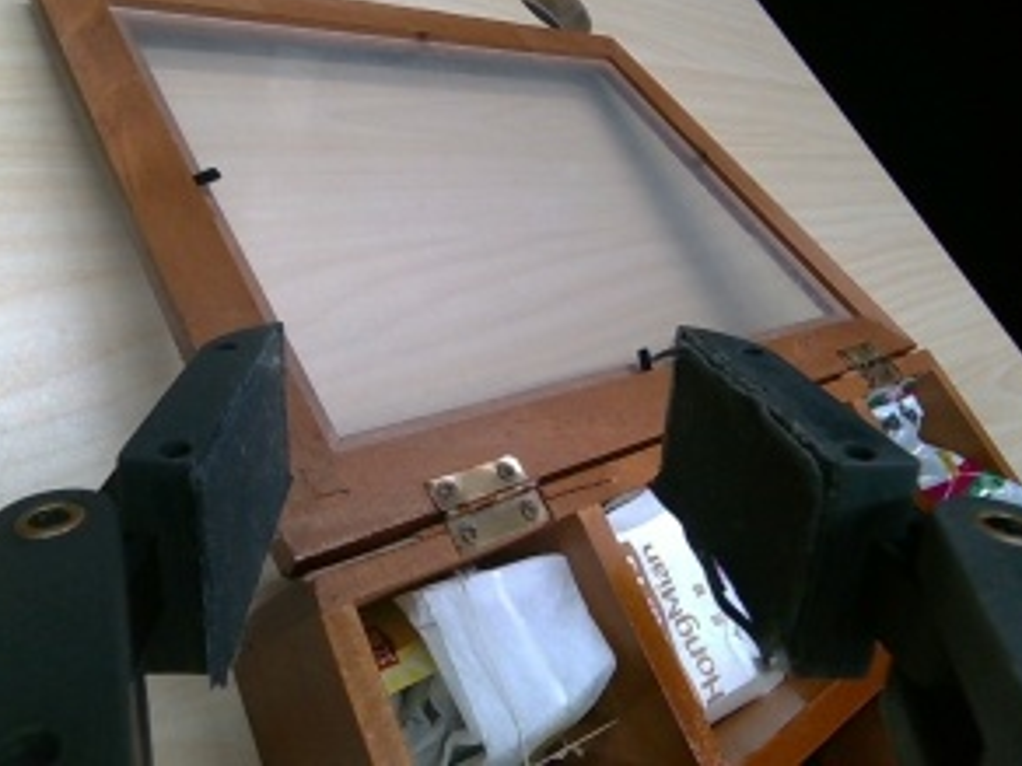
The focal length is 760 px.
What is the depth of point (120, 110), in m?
0.187
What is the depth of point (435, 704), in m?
0.140
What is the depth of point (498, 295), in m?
0.259
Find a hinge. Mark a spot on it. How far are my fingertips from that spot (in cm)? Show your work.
Where the fingertips would meet: pixel (481, 397), depth ≈ 11.4 cm
Hinge: pixel (488, 505), depth ≈ 15.0 cm
Ahead = object depth - fingertip depth = 15.0 - 11.4 = 3.6 cm
Right of the fingertips ≈ 0.5 cm
Down from the fingertips ≈ 2.4 cm
Total distance = √(ahead² + right² + down²) = √(3.6² + 0.5² + 2.4²) = 4.4 cm
